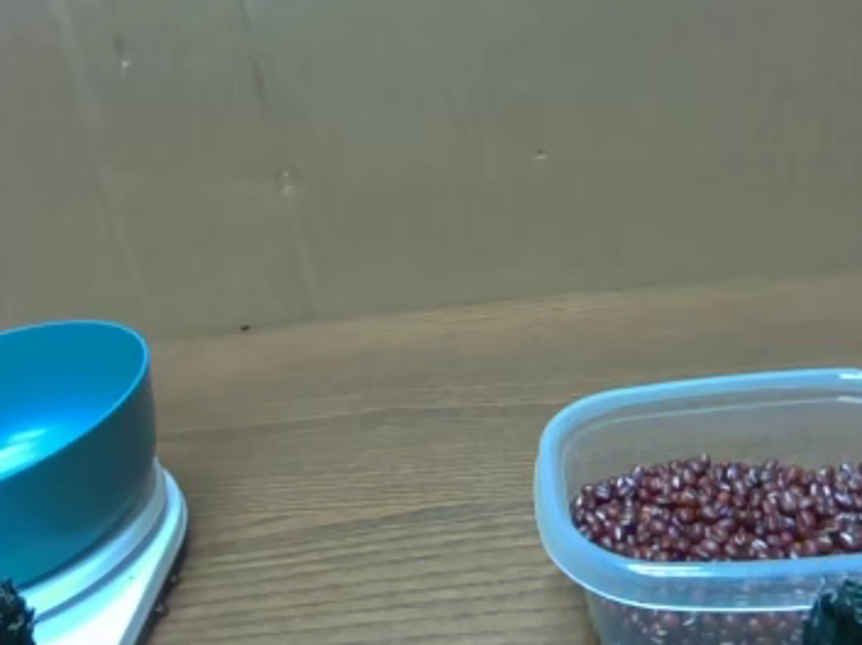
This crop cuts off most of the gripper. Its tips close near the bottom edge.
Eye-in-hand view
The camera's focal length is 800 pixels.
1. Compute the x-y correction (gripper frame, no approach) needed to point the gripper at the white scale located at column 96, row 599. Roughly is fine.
143 millimeters left; 176 millimeters down.
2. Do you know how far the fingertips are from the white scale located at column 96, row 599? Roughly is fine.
About 299 millimeters.
